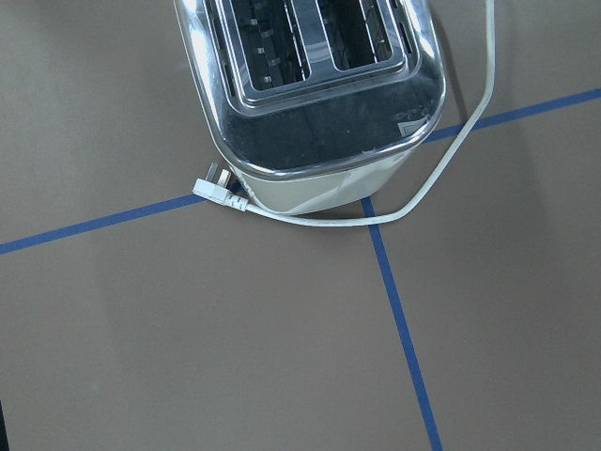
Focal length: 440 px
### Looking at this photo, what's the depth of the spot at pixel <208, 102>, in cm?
26.7 centimetres.

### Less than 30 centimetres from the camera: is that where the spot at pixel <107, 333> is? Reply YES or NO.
NO.

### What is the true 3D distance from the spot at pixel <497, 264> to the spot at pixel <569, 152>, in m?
0.140 metres.

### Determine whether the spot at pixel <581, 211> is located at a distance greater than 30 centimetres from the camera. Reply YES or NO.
YES.

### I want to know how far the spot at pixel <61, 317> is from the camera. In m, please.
0.432 metres.

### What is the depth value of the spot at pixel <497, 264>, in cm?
43.5 centimetres.

